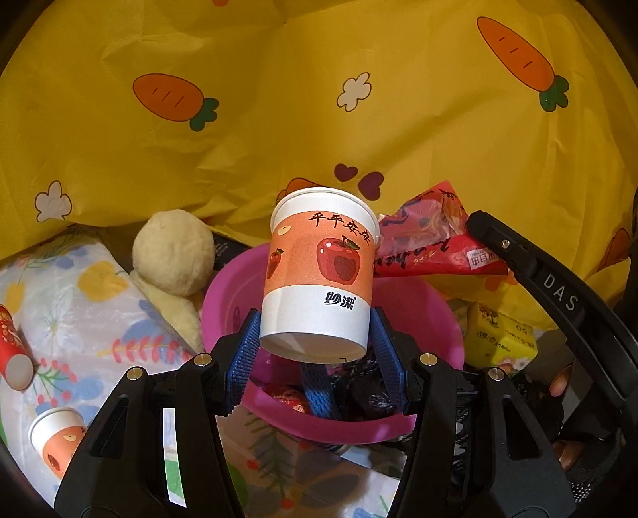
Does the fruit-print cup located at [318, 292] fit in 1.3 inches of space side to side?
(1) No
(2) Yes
1
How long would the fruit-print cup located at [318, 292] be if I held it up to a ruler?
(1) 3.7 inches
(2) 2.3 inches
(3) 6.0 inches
1
